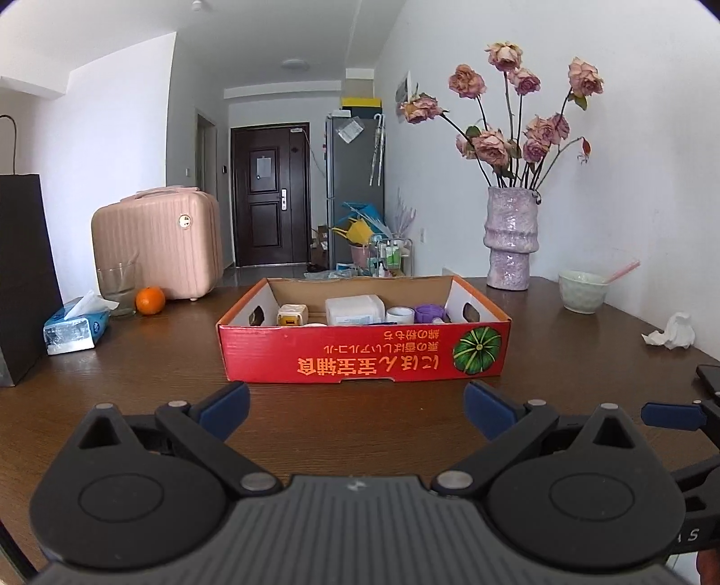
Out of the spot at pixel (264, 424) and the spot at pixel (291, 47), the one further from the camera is the spot at pixel (291, 47).
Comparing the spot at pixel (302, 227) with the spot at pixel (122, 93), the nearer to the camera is the spot at pixel (122, 93).
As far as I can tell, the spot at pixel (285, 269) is 4.6 metres from the camera.
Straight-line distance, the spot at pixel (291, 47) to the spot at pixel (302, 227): 2.6 metres.
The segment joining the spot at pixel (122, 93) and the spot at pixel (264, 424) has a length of 3.4 metres.
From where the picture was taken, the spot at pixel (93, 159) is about 2.2 metres away.
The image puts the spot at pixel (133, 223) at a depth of 0.6 metres.
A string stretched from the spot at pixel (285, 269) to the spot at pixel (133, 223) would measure 4.1 metres.
